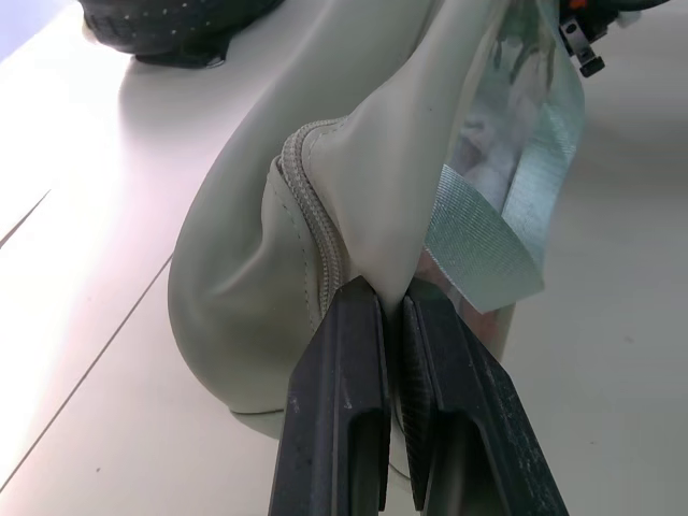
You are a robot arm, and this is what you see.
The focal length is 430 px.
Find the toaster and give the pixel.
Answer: I don't see a toaster.
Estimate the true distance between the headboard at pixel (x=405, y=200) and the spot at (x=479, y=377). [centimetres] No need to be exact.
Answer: I don't see the headboard anywhere in the frame.
